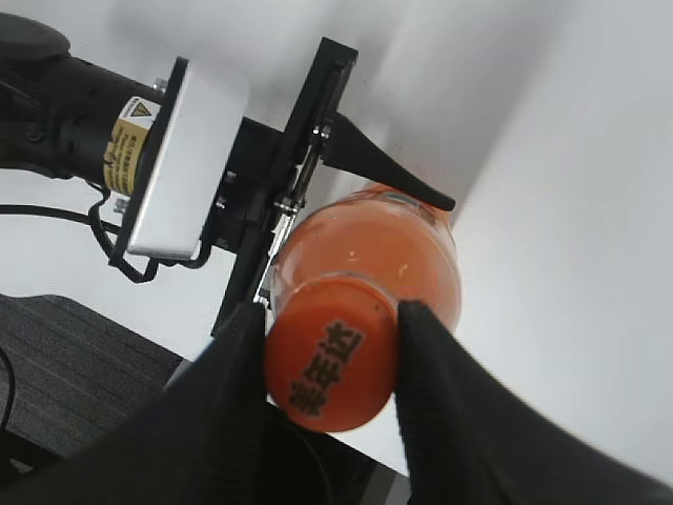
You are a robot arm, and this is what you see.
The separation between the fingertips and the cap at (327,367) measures 19 mm.
